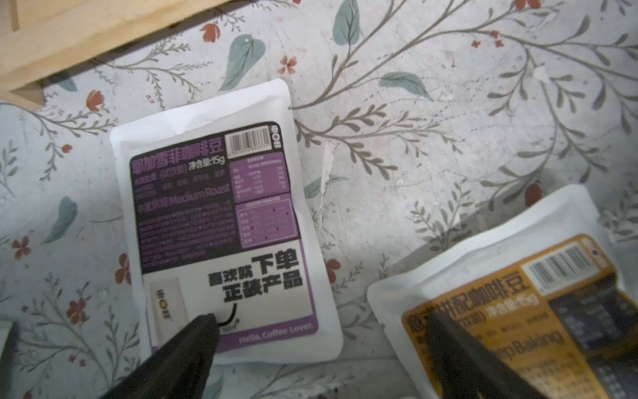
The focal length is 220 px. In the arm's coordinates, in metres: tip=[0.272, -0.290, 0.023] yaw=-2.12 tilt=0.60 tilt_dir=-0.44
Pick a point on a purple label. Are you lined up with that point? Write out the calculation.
Purple label: at (260, 176)
Where the gripper would land, going straight down: (319, 324)
Error right in the image ≈ -0.027 m
Error up in the image ≈ 0.061 m
Image right, in the arm's axes = (cos(yaw), sin(yaw)) = (cos(-2.12), sin(-2.12)) = (-0.522, -0.853)
Image up, in the arm's axes = (-sin(yaw), cos(yaw)) = (0.853, -0.522)
Move = error right × image right + error up × image up = -0.027 × (-0.522, -0.853) + 0.061 × (0.853, -0.522) = (0.066, -0.009) m
Target = tip + move = (0.272, -0.290) + (0.066, -0.009) = (0.338, -0.299) m
Length of the move = √(0.066² + (-0.009)²) = 0.067 m
Lined up (within 0.02 m)? 0.067 ≥ 0.02, so no
